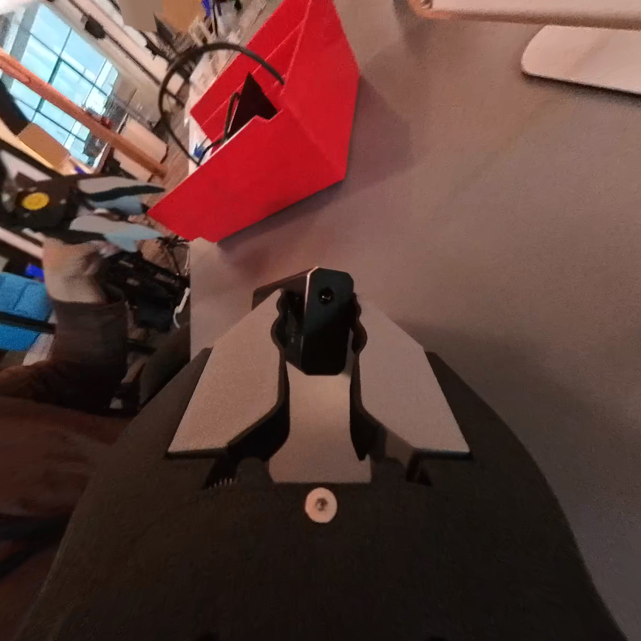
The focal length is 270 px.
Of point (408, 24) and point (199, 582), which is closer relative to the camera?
point (199, 582)

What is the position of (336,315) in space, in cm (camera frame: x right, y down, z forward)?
(0.7, -0.2, 12.7)

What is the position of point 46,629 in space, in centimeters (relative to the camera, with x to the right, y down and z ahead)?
(-4.0, 4.5, 3.9)

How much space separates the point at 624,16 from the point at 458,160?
0.129 metres

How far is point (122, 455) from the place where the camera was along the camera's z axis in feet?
0.201

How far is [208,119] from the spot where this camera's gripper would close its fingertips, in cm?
46.0

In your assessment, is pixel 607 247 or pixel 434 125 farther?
pixel 434 125

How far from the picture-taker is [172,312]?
2108 millimetres

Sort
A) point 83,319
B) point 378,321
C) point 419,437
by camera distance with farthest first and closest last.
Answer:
point 83,319 → point 378,321 → point 419,437

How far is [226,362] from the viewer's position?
8.8 centimetres

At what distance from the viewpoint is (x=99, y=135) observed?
3.996 meters

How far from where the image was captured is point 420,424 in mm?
69

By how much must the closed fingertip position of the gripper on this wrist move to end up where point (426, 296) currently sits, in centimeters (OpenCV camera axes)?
(7.7, -0.3, 4.0)

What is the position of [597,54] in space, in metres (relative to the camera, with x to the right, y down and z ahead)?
(0.179, -0.171, 0.174)

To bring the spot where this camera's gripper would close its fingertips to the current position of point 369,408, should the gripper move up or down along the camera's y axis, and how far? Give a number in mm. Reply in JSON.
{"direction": "down", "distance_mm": 38}

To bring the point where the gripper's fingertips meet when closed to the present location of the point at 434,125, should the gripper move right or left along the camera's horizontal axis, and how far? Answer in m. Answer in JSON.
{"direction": "right", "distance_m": 0.104}

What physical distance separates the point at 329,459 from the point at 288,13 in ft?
1.634

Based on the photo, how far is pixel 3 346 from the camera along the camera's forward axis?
1.675 metres

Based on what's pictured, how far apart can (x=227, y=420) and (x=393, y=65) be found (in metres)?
0.421

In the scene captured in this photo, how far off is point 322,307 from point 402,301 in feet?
0.329

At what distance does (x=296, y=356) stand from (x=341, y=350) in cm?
2.1

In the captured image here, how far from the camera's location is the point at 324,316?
125 mm

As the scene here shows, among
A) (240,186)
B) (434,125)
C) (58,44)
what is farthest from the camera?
(58,44)

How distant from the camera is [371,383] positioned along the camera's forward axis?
0.081 metres

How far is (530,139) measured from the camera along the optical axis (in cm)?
18.5

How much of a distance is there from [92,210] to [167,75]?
0.216 meters

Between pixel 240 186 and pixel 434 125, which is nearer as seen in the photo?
pixel 434 125
